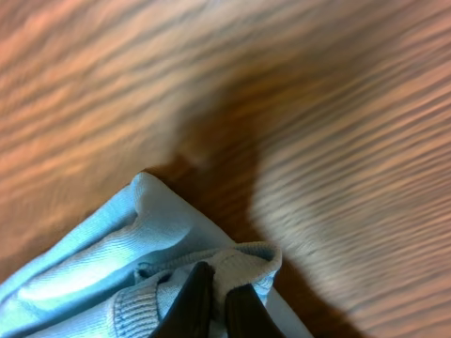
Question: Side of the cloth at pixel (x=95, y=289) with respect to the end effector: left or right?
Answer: left

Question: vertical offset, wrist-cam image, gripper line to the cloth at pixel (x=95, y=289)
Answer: down by 2.9cm

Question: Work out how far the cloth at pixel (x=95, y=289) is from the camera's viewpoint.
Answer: 12.9cm

